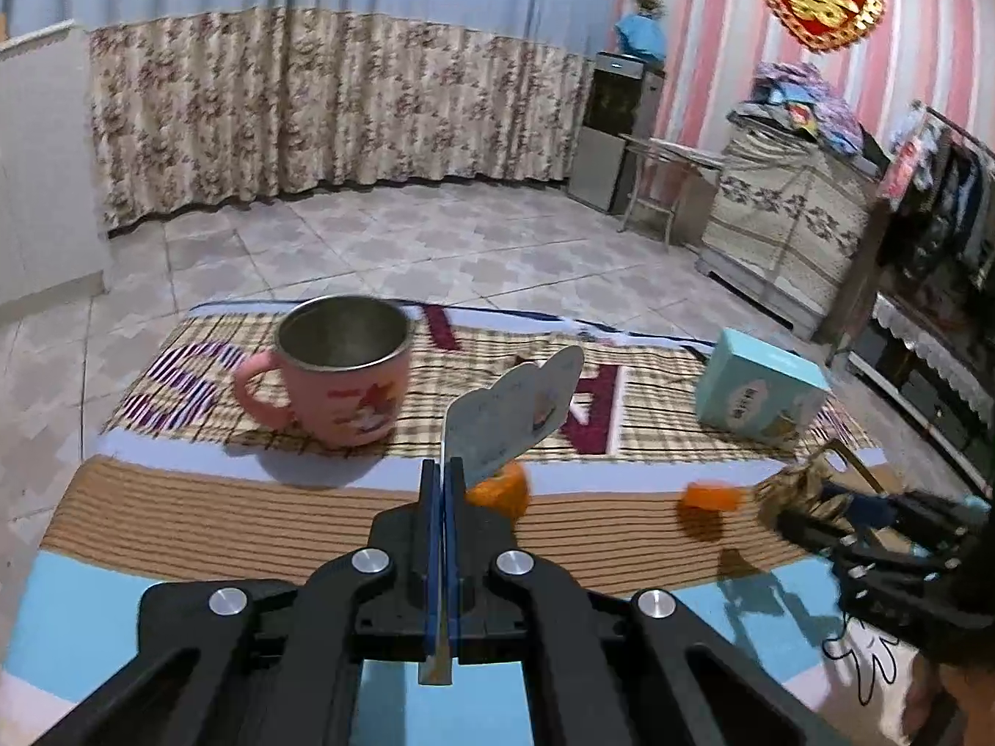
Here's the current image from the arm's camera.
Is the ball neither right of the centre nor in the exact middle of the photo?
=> No.
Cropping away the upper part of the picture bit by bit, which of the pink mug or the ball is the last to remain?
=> The ball.
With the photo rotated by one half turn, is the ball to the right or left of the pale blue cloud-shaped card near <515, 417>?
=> Left.
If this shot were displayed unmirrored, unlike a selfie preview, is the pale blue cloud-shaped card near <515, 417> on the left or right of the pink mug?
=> Right.
